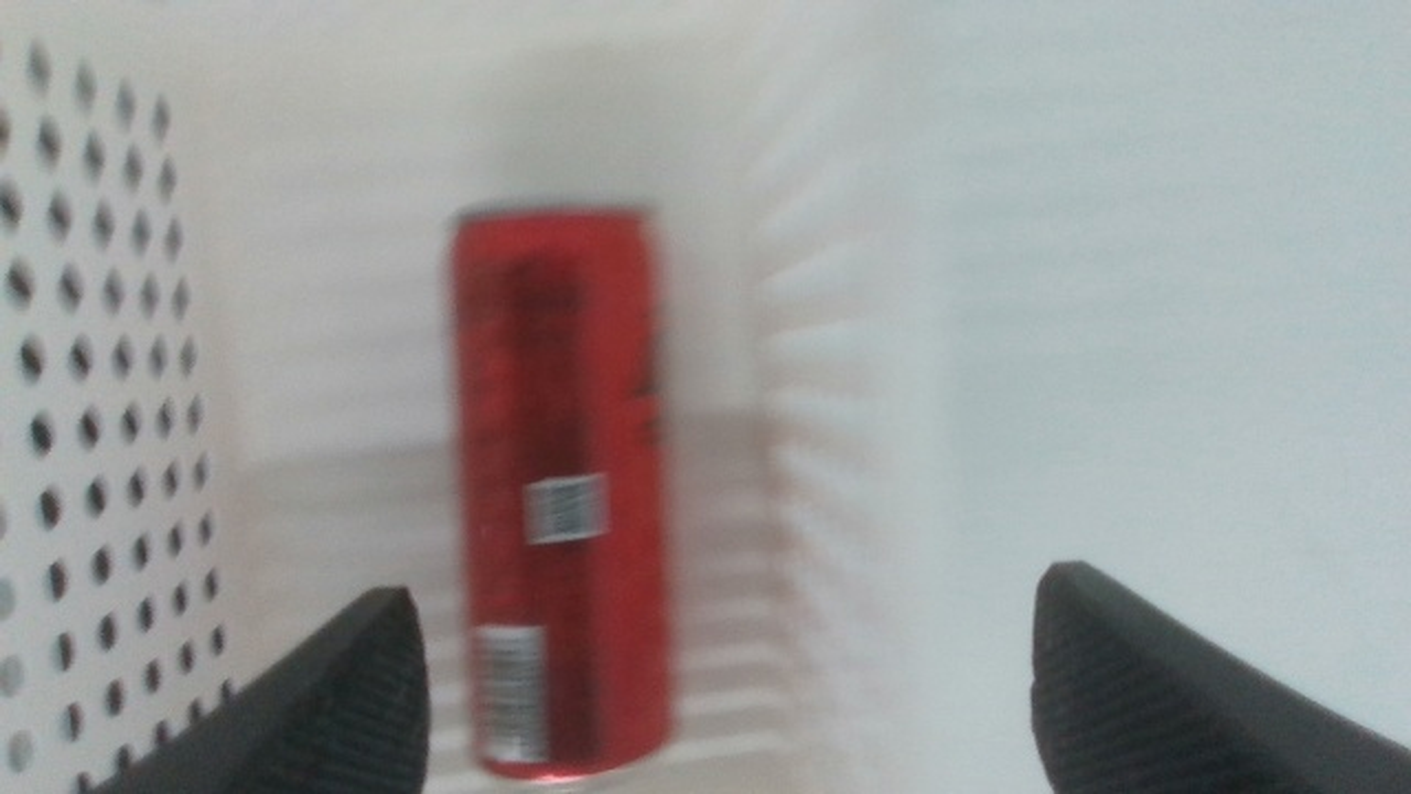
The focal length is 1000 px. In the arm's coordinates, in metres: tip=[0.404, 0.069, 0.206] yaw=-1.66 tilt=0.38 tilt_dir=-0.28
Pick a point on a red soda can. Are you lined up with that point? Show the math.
Red soda can: at (556, 486)
Spot straight below the gripper: (684, 512)
Offset right in the image ~ -0.030 m
Offset up in the image ~ 0.013 m
Image right, in the arm's axes = (cos(yaw), sin(yaw)) = (cos(-1.66), sin(-1.66)) = (-0.089, -0.996)
Image up, in the arm's axes = (-sin(yaw), cos(yaw)) = (0.996, -0.089)
Move = offset right * image right + offset up * image up = -0.030 * (-0.089, -0.996) + 0.013 * (0.996, -0.089) = (0.016, 0.029) m
Target = tip + move = (0.404, 0.069) + (0.016, 0.029) = (0.420, 0.098) m
Length of the move = sqrt(0.016**2 + 0.029**2) = 0.033 m
Lined up (within 0.02 m)? 0.033 >= 0.02, so no
